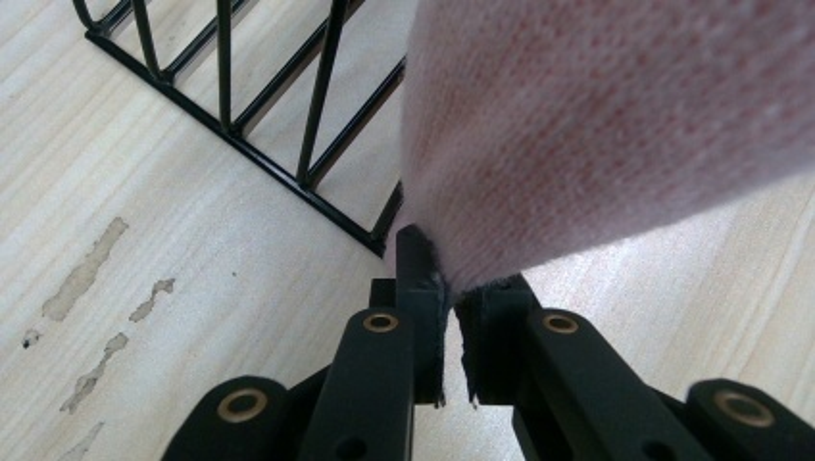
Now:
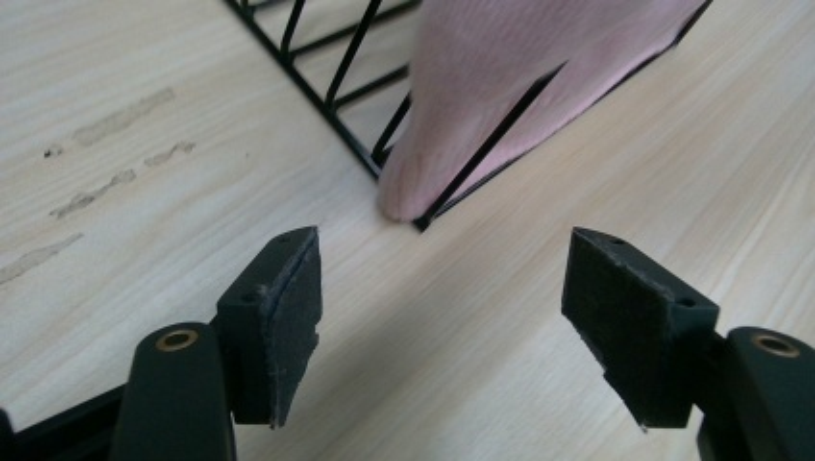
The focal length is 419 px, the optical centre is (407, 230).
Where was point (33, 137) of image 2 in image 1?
[1, 328]
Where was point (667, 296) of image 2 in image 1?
on the gripper
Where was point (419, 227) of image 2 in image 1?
hidden
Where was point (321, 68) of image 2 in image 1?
[277, 129]
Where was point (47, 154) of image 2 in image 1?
[25, 344]
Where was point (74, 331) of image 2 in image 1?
out of view
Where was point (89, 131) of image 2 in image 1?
[56, 301]
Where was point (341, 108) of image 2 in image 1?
[317, 176]
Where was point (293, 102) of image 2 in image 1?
[261, 188]
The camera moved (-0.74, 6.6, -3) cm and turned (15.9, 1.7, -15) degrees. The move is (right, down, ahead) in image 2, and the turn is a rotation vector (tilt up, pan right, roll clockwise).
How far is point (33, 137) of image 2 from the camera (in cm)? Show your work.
Same point in image 1: (1, 328)
Lens distortion: small
With the camera's turn undone = (1, 328) rotated by (-15.9, -1.7, 15) degrees = (-84, 338)
Shift in y = 338 - 137 = 201 px
Pixels from centre = 338 - 230 = 108 px
Depth = (focal length * move down - pixels from centre * move ahead) / shift = (419 * 6.6 - 108 * (-3)) / 201 = (2765.4 - (-324)) / 201 = 3089.4 / 201 = 15.4 cm
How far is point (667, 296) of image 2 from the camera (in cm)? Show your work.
Same point in image 1: it moves with the camera, so can't triangulate
Depth ~ 7.0 cm
